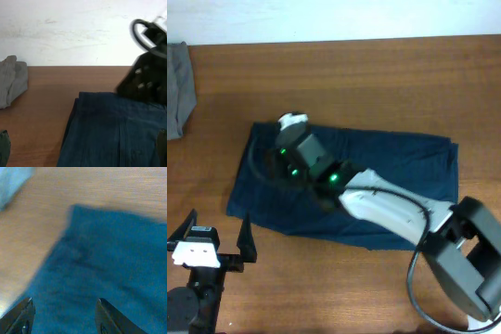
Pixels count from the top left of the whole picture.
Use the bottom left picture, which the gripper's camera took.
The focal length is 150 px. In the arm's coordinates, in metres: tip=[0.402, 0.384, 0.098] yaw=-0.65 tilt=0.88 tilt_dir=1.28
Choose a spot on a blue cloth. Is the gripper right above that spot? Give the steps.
Blue cloth: at (139, 259)
Going straight down, the gripper lands at: (98, 307)
Gap right in the picture ≈ 0.054 m
Gap up in the picture ≈ 0.053 m
Picture right, in the arm's axes = (cos(yaw), sin(yaw)) = (cos(-0.65), sin(-0.65)) = (0.796, -0.605)
Picture up, in the arm's axes = (-sin(yaw), cos(yaw)) = (0.605, 0.796)
Move = gap right × picture right + gap up × picture up = 0.054 × (0.796, -0.605) + 0.053 × (0.605, 0.796) = (0.075, 0.010) m
Goal = tip + move = (0.402, 0.384) + (0.075, 0.010) = (0.477, 0.394) m
Distance to move = √(0.075² + 0.010²) = 0.076 m
Lined up (within 0.02 m)? 0.076 ≥ 0.02, so no
